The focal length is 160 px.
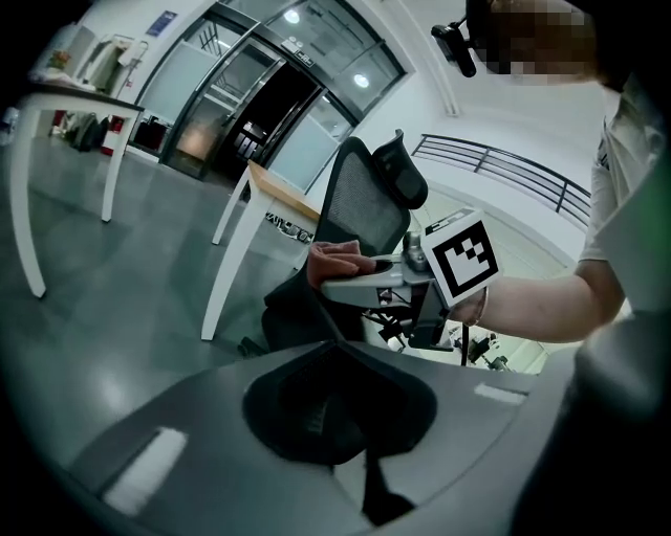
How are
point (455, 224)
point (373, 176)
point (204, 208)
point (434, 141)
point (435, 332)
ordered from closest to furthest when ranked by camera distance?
point (455, 224) → point (435, 332) → point (373, 176) → point (204, 208) → point (434, 141)

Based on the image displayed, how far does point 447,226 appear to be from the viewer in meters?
0.114

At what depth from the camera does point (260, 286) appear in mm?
1139

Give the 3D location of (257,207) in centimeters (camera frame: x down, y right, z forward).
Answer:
(-15.5, -20.9, 38.8)

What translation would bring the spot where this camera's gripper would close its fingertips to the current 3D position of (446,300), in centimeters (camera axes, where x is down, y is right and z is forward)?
(-2.2, 8.9, 1.2)

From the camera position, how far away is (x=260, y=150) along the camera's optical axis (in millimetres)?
2173

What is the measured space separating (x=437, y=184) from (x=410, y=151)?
4.140ft

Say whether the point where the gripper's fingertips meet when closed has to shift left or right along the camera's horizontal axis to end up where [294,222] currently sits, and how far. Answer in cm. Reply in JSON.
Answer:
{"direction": "left", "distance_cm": 12.9}

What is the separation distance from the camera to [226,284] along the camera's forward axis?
47.6cm

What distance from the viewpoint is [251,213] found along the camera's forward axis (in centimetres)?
38.9

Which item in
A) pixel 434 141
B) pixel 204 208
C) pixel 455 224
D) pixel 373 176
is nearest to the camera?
pixel 455 224

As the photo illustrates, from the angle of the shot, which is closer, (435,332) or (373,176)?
(435,332)

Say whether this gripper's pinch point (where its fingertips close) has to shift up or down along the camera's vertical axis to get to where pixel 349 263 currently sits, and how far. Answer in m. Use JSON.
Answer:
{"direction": "up", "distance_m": 0.056}

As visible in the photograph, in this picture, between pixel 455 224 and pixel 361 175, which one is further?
pixel 361 175

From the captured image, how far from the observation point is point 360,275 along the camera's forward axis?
0.589ft

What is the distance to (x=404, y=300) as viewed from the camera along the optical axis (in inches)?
5.94

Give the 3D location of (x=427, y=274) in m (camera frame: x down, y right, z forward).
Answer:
(0.008, 0.083, 0.132)

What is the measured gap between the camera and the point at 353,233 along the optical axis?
52.2 cm

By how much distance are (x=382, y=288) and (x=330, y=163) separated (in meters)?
3.172

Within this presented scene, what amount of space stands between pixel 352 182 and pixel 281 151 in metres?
2.658

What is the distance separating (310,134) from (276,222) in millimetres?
1678

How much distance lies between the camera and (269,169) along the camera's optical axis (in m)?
2.349

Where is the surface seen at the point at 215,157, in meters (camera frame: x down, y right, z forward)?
(-1.649, -1.824, 1.800)

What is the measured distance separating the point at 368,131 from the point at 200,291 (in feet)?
11.156

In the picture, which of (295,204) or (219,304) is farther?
(219,304)

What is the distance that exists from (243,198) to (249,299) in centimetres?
227.7

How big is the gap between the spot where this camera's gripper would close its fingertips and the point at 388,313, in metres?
0.085
